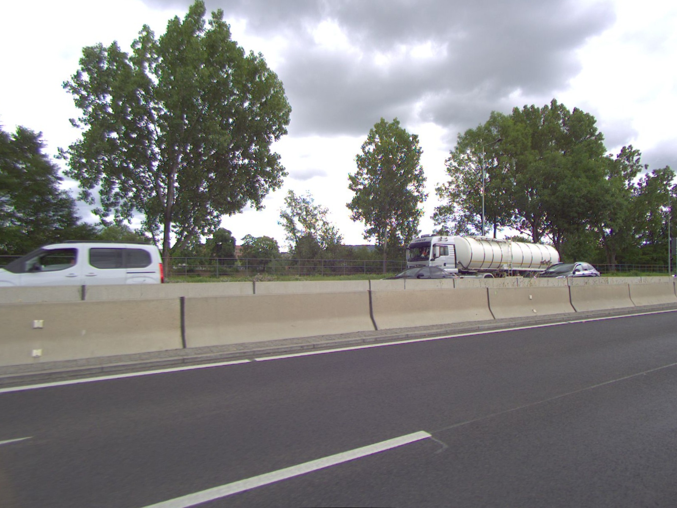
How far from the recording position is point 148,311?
617 cm

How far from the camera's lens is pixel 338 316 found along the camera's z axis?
7823mm

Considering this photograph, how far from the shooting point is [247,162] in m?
31.1

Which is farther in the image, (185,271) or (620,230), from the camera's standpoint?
(620,230)

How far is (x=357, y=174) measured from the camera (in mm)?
38952

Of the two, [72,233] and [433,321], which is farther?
[72,233]

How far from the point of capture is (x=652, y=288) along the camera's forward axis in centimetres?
1477

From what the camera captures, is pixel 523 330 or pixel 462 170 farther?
pixel 462 170

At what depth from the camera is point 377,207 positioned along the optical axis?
1535 inches

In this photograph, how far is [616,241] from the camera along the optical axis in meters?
60.6

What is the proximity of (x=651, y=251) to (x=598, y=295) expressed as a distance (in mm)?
70243

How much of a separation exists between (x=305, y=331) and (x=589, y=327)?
631 centimetres

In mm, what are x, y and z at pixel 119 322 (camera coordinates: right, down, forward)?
(-3083, 928, 5960)

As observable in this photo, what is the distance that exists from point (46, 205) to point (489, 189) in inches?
1406

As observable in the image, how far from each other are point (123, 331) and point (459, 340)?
5.49 m

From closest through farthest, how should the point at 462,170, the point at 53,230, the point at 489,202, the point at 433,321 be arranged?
the point at 433,321 → the point at 53,230 → the point at 489,202 → the point at 462,170

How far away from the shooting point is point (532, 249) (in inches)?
1177

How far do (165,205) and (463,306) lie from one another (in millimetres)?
25248

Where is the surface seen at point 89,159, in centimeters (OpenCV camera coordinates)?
(-1633, -593, 2782)

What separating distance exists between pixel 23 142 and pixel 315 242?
2109cm

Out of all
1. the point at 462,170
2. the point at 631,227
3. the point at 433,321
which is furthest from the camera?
the point at 631,227

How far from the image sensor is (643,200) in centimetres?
5635

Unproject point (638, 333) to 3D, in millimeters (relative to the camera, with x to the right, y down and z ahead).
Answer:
(6062, 1548, 8246)
